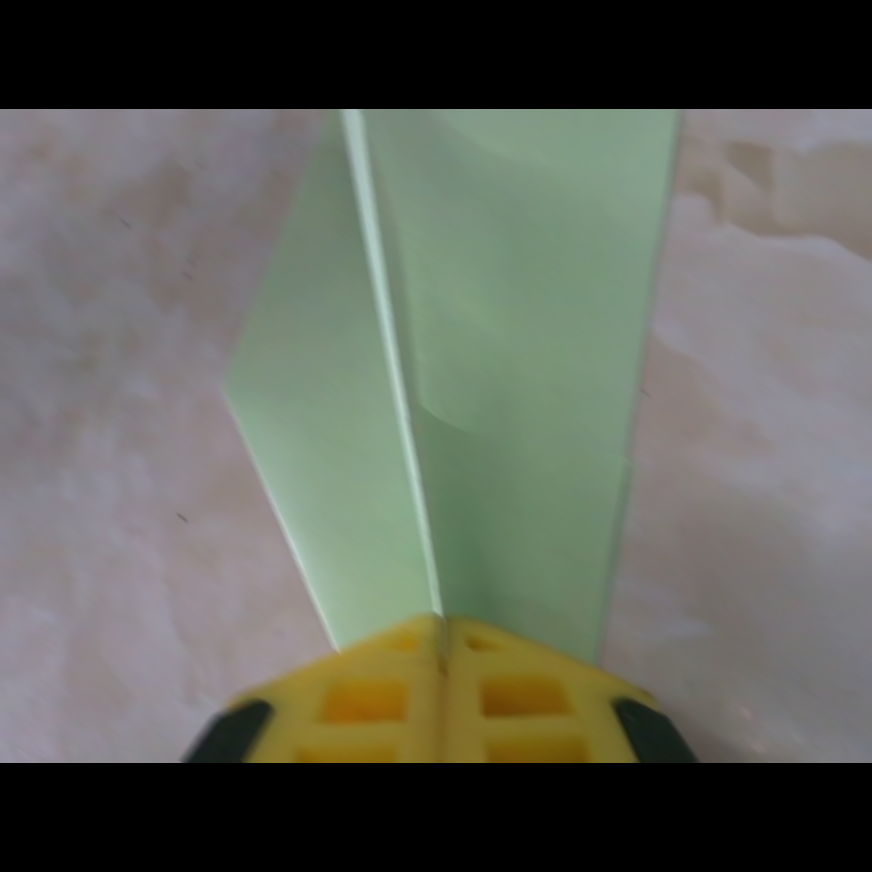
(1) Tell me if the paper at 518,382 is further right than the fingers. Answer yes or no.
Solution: yes
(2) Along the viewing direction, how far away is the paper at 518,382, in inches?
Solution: approx. 4.4 in
